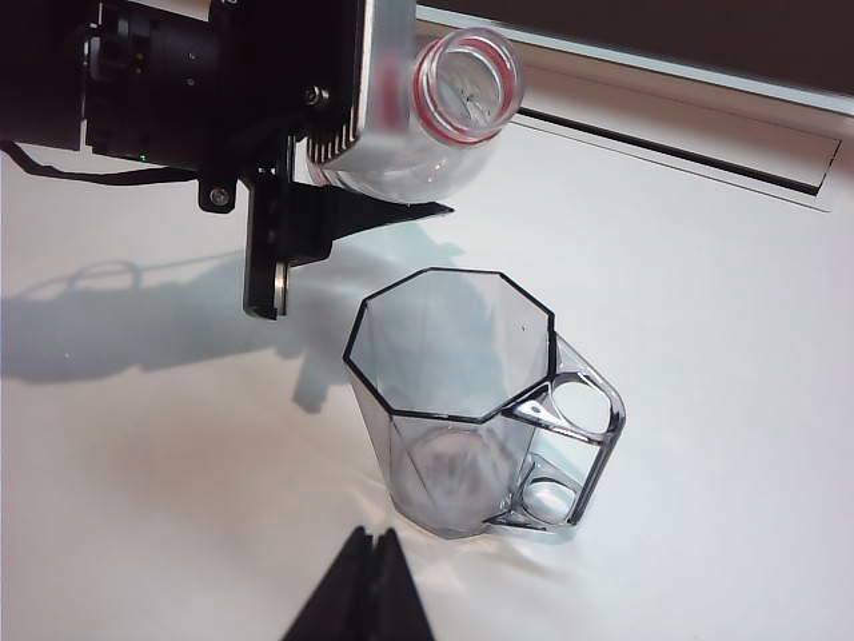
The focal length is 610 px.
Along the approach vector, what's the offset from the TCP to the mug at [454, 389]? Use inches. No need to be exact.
7 in.

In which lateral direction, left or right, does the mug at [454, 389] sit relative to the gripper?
Right.

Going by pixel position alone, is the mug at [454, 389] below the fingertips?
No.

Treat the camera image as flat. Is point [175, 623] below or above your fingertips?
Below.

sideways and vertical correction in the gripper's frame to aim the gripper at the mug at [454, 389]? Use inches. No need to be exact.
Right 1 in / down 4 in.

